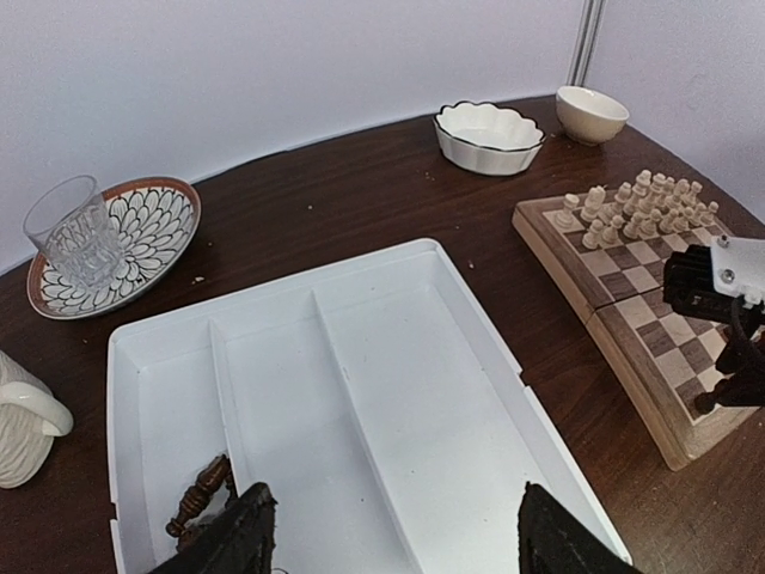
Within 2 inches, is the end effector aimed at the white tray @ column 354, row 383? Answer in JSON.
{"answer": false}
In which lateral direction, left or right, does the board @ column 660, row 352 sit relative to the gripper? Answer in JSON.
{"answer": "right"}
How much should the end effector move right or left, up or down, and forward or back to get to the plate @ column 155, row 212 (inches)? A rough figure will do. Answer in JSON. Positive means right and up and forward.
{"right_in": -11, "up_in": 1, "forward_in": 13}
